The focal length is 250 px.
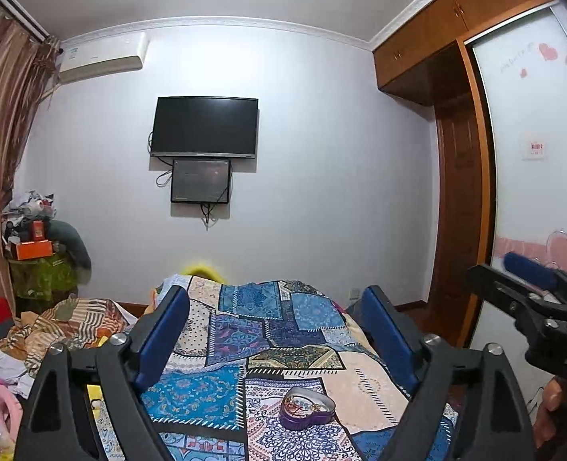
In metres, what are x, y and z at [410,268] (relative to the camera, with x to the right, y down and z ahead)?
(1.194, 0.360, 2.071)

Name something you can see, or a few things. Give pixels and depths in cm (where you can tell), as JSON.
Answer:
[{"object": "purple heart-shaped tin", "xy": [306, 407], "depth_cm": 36.1}, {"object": "TV", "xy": [204, 127], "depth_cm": 147.5}, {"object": "sliding door", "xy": [535, 205]}, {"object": "patchwork bedspread", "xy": [275, 345]}]

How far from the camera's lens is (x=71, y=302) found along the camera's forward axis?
883mm

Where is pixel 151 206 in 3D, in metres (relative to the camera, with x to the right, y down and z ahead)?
(-0.906, -0.162, 1.518)

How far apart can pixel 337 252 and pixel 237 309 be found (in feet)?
3.695

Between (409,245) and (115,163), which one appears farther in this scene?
(409,245)

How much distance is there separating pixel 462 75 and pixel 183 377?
7.473 ft

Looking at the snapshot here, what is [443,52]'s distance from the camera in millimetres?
1018

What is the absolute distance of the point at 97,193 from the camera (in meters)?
1.400

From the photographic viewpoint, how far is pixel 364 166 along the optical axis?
1845 millimetres

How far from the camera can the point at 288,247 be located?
5.818 feet

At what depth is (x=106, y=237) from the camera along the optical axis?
57.03 inches

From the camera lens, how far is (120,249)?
4.869ft

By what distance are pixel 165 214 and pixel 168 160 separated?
0.375m

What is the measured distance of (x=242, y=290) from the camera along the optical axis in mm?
1021

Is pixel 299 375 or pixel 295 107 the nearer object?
pixel 299 375

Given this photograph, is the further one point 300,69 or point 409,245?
point 409,245

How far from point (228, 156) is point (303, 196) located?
1.971 ft
